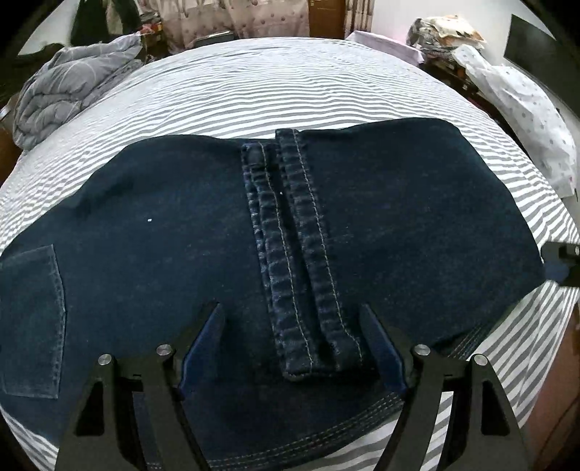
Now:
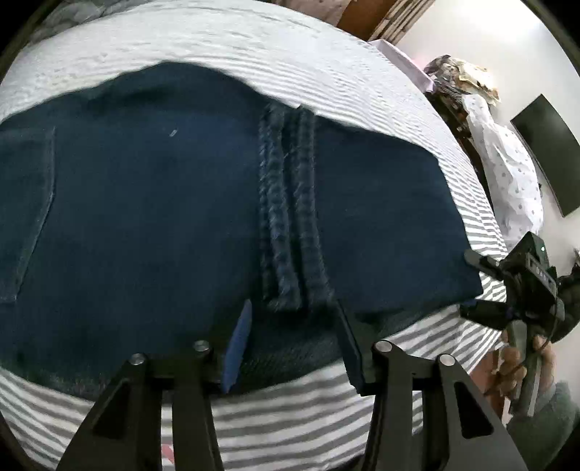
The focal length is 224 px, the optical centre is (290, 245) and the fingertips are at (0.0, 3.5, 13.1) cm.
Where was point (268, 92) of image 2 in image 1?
[244, 132]
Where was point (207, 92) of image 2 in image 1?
[169, 163]
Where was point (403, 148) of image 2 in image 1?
[416, 130]
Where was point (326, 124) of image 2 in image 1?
[314, 138]
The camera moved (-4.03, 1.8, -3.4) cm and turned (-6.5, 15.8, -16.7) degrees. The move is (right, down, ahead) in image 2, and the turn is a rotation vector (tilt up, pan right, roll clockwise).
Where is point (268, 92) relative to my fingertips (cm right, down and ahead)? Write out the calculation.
In image 1: (244, 132)
Lens distortion: noticeable, but triangulation still works here
Without the rotation = (244, 132) rotated by (6.5, -15.8, 16.7) degrees = (215, 67)
Disparity in x = 215 - 268 = -53 px
Pixels from centre = 215 - 290 = -75 px
Depth = (focal length · move right - pixels from centre · move ahead) / disparity = (224 · (-4.03) - (-75) · (-3.4)) / (-53) = (-902.72 - 255) / (-53) = -1157.72 / (-53) = 21.8 cm
Right of the camera ≈ -2.6 cm
Down from the camera ≈ -17.8 cm
From the fingertips = (right, down, depth) - fingertips = (-2.6, -17.8, 21.8) - (0.0, 3.5, 13.1) = (-2.6, -21.3, 8.7) cm
Is that point where the fingertips would close? no
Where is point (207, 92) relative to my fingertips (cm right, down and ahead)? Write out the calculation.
In image 1: (169, 163)
Lens distortion: noticeable, but triangulation still works here
Without the rotation = (169, 163) rotated by (6.5, -15.8, 16.7) degrees = (106, 60)
Disparity in x = 106 - 207 = -101 px
Pixels from centre = 106 - 290 = -184 px
Depth = (focal length · move right - pixels from centre · move ahead) / disparity = (224 · (-4.03) - (-184) · (-3.4)) / (-101) = (-902.72 - 625.6) / (-101) = -1528.32 / (-101) = 15.1 cm
Right of the camera ≈ -7.2 cm
Down from the camera ≈ -13.2 cm
From the fingertips = (right, down, depth) - fingertips = (-7.2, -13.2, 15.1) - (0.0, 3.5, 13.1) = (-7.2, -16.7, 2.0) cm
Is that point where the fingertips would close? no
